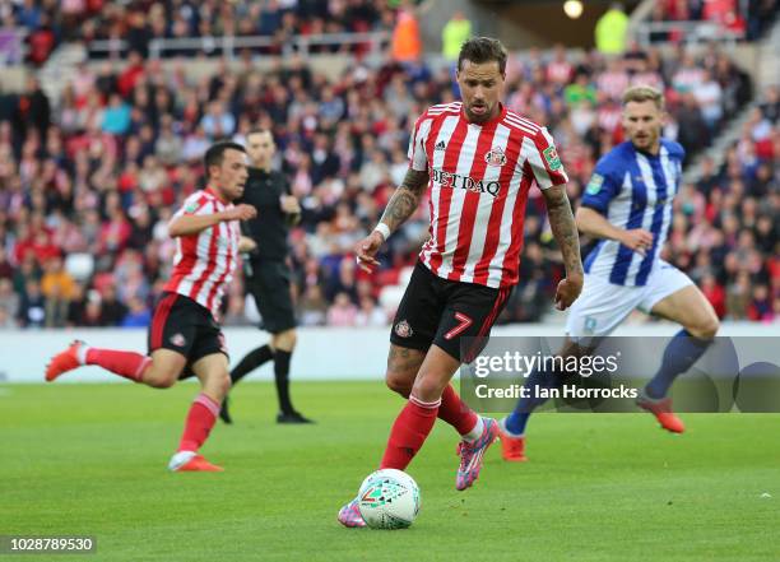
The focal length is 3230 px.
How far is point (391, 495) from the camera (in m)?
15.258
